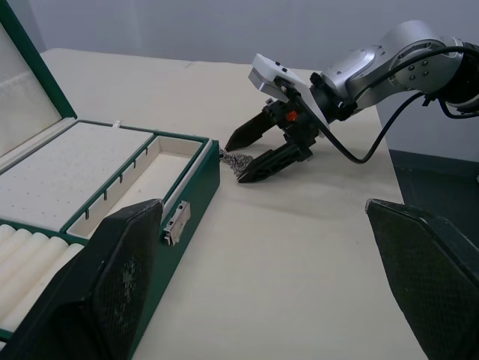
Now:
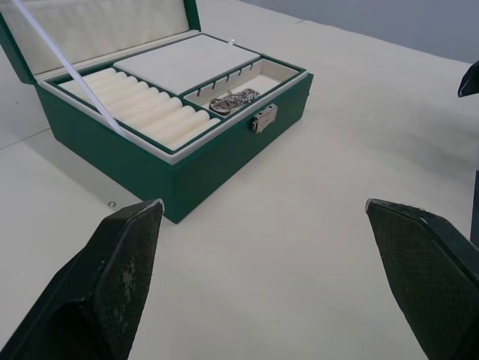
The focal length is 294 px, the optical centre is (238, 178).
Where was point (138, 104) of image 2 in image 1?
[0, 268]
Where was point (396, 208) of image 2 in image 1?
on the gripper
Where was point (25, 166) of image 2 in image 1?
out of view
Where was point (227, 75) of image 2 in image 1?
[119, 175]
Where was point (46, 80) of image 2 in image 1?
out of view
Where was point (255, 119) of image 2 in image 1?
[167, 233]
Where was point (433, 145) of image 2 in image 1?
[356, 173]
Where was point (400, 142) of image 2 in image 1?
[325, 181]
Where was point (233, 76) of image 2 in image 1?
[127, 173]
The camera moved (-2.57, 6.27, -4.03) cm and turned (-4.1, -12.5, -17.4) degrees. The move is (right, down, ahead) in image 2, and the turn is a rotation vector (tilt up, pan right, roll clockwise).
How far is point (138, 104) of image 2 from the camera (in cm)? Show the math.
In image 1: (0, 268)
Lens distortion: small
With the camera's turn undone = (0, 268) rotated by (4.1, 12.5, 17.4) degrees = (83, 180)
Shift in y = 180 - 104 = 76 px
Pixels from centre = 180 - 178 = 2 px
Depth = (focal length * move down - pixels from centre * move ahead) / shift = (294 * 6.27 - 2 * (-4.03)) / 76 = (1843.38 - (-8.06)) / 76 = 1851.44 / 76 = 24.4 cm
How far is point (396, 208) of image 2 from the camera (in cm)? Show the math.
In image 1: it moves with the camera, so can't triangulate
Depth: about 8.4 cm
